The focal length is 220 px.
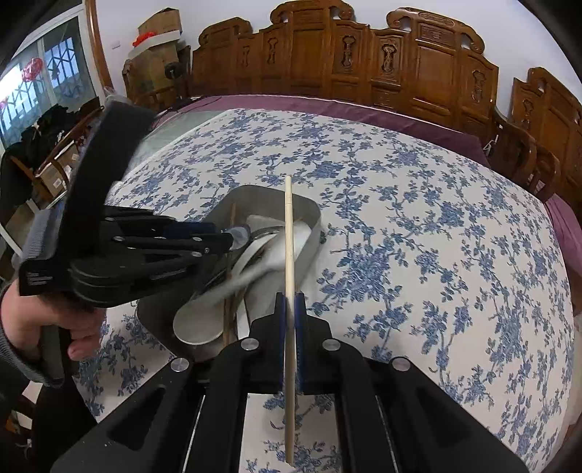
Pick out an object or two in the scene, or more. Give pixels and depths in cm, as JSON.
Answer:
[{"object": "purple cushion", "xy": [364, 109], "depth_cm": 89.0}, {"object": "cream chopstick", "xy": [289, 237], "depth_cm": 14.4}]

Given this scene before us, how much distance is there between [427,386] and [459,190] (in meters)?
0.426

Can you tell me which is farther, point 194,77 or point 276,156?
point 194,77

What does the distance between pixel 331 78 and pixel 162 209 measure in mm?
1145

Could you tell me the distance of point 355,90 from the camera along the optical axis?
94.5 centimetres

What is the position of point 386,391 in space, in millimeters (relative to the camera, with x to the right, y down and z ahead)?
(34, 51, 60)

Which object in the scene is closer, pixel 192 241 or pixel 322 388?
pixel 322 388

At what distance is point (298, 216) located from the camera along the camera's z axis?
277mm

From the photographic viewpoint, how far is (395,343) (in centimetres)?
19.3

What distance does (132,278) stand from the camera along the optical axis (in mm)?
95

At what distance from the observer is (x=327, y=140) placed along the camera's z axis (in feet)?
1.497

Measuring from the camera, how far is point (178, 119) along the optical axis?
28.67 inches

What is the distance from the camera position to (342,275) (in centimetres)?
24.9

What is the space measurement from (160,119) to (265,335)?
5.252ft

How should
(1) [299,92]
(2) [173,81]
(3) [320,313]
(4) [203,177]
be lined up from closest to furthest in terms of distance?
1. (3) [320,313]
2. (4) [203,177]
3. (1) [299,92]
4. (2) [173,81]

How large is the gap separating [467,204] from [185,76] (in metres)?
2.033

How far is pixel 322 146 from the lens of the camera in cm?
43.7

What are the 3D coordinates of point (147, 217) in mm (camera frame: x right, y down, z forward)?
(-124, -24, 165)
